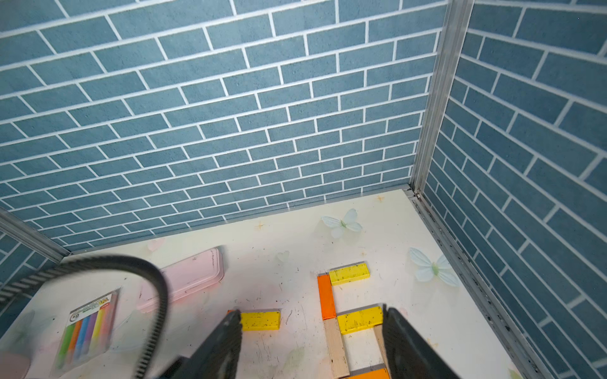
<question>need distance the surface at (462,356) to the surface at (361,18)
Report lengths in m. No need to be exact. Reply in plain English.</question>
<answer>In the real scene, the surface at (462,356) and the surface at (361,18) are separated by 0.61 meters, point to point.</answer>
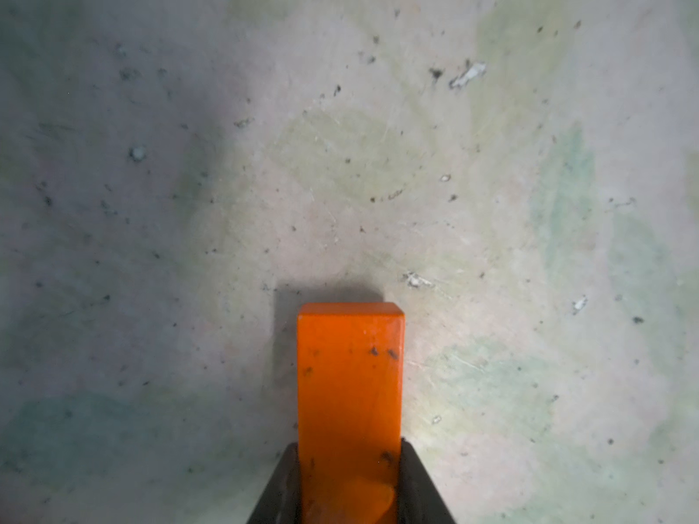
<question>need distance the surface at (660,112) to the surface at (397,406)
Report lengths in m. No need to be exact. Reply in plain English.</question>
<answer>In the real scene, the surface at (660,112) and the surface at (397,406) are separated by 0.12 meters, point to point.</answer>
